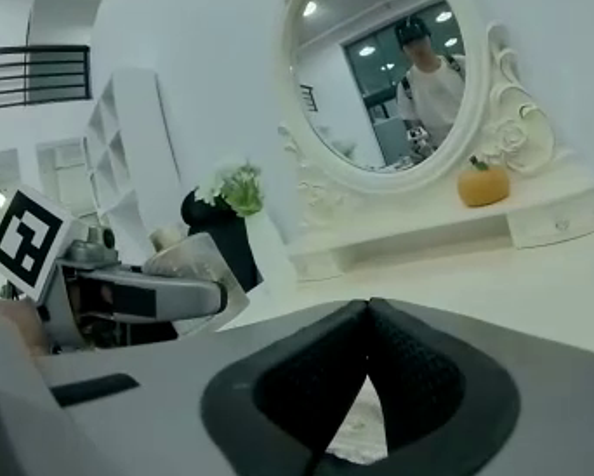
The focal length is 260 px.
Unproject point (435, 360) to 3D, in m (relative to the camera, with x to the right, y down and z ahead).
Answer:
(0.038, 0.038, 0.070)

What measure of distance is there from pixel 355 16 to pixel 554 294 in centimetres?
72.1

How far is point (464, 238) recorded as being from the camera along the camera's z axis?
0.494m

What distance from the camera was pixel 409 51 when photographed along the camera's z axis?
1.491 ft

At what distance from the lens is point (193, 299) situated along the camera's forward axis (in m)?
0.196

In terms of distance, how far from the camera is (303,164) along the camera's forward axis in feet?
2.313

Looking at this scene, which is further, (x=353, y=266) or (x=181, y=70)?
(x=181, y=70)

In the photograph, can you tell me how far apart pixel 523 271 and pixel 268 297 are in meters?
0.580

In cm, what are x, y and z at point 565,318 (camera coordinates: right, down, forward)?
(28.8, 11.6, 20.5)

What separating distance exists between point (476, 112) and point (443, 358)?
51.5cm

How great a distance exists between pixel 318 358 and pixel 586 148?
0.597 m

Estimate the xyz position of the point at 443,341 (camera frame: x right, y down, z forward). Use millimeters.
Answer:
(43, 35, 74)

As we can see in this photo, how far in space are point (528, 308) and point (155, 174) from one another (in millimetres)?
1537

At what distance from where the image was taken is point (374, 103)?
1.841 feet

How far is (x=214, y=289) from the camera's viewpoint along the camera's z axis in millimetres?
198

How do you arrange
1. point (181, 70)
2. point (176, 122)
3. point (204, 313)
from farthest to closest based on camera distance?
1. point (176, 122)
2. point (181, 70)
3. point (204, 313)

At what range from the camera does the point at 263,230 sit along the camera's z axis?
1.994ft

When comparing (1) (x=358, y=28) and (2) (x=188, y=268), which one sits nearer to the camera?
(2) (x=188, y=268)

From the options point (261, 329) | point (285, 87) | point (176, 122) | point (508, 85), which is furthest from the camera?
point (176, 122)

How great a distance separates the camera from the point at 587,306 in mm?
191

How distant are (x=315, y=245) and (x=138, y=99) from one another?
1328 millimetres

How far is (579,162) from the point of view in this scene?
30.0 centimetres

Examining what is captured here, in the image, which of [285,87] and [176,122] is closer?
[285,87]
